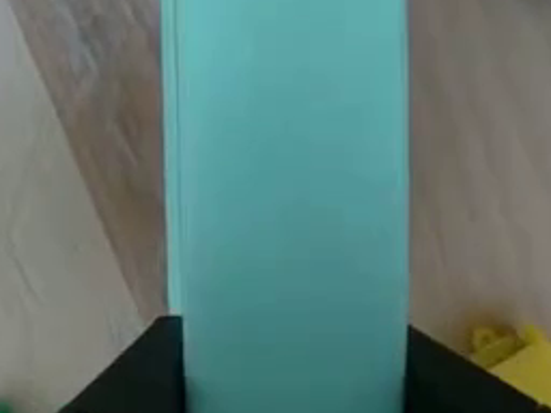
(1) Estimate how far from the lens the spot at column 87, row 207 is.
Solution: Roughly 0.129 m from the viewpoint.
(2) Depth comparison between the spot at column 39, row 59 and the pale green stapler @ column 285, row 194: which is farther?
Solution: It's the spot at column 39, row 59.
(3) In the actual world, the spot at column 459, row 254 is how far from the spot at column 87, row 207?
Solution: Roughly 0.074 m in a straight line.
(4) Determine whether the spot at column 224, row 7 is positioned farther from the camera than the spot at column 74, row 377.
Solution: No
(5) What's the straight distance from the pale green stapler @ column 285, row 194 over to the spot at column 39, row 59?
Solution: My estimate is 0.061 m.
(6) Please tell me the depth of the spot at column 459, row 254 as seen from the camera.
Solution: Somewhere near 0.144 m.
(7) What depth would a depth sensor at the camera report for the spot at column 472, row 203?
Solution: The depth is 0.141 m.
